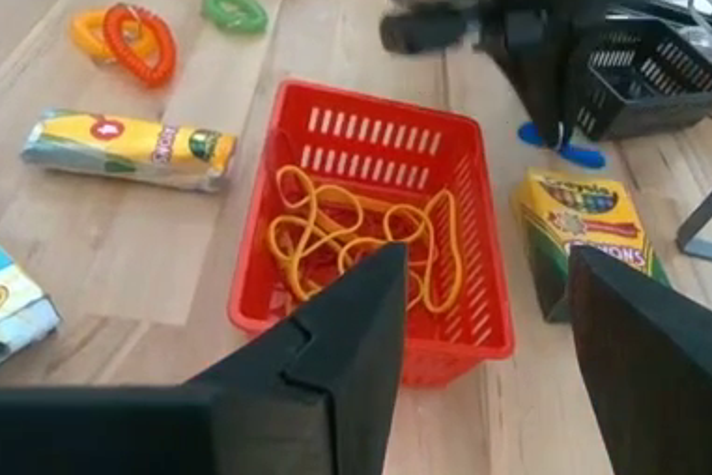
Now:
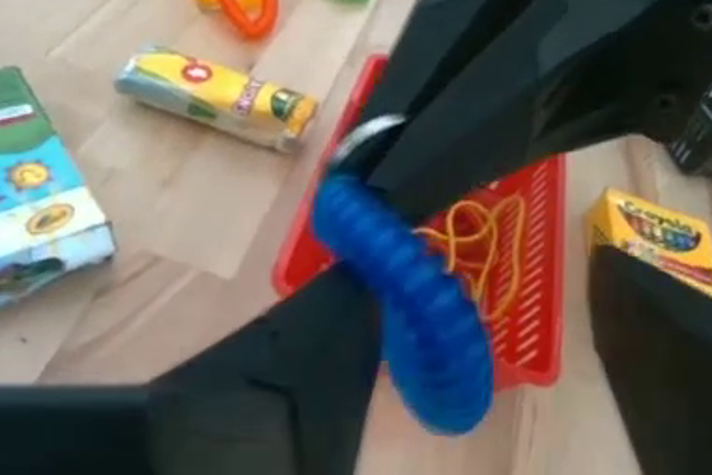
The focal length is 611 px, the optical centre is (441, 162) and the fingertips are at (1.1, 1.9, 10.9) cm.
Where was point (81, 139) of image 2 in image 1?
out of view
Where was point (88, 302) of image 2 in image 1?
[42, 377]
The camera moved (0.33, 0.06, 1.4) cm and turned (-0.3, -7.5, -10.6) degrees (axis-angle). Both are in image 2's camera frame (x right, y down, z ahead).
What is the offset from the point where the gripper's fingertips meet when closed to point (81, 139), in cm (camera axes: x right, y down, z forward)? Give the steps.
Same point in image 1: out of view, so can't triangulate
Estimated depth ≈ 29.0 cm
Right of the camera = (x - centre x) × depth / focal length = (81 - 441) × 29.0 / 611 = -17.1 cm
Down from the camera = (y - centre y) × depth / focal length = (139 - 162) × 29.0 / 611 = -1.1 cm
Offset = (right, down, depth) - fingertips = (-17.1, -1.1, 29.0) - (1.1, 1.9, 10.9) = (-18.2, -3.0, 18.1) cm
Would closing now pinch that exact spot? no
